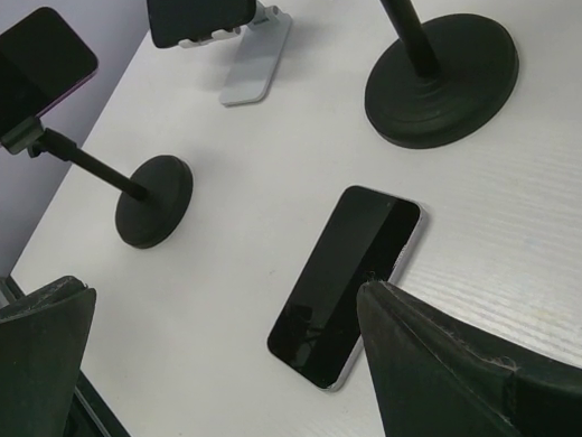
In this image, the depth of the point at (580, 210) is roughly 0.301 metres.
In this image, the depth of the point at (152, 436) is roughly 0.408 metres.
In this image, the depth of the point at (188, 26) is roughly 0.476 metres.
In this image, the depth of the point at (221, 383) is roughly 0.390 metres.
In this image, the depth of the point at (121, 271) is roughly 0.528 metres.
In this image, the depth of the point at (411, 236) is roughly 0.343 metres.
